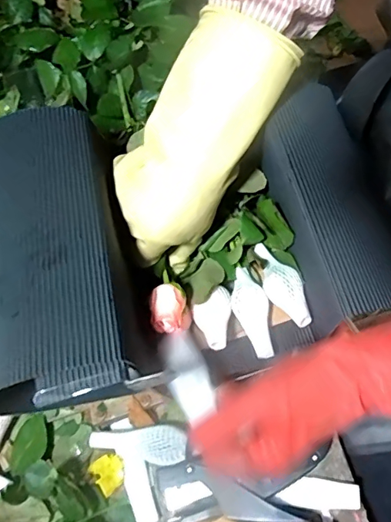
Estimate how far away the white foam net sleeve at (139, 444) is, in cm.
41.3
